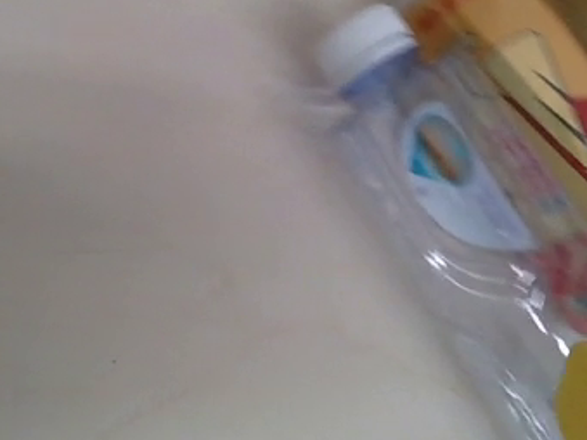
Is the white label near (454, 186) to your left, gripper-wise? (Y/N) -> N
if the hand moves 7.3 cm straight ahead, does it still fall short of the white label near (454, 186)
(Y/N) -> Y
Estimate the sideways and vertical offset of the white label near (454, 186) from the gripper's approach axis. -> 8.7 cm right and 5.5 cm down
